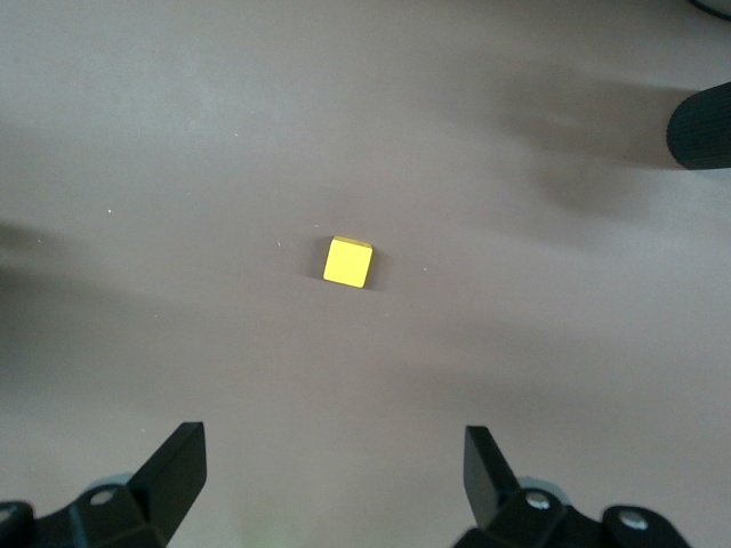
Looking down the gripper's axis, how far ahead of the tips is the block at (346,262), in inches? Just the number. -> 14.7
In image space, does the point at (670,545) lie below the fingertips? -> yes
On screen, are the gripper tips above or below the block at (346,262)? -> below
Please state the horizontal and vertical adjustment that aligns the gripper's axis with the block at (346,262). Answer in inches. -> left by 0.5 and up by 1.3
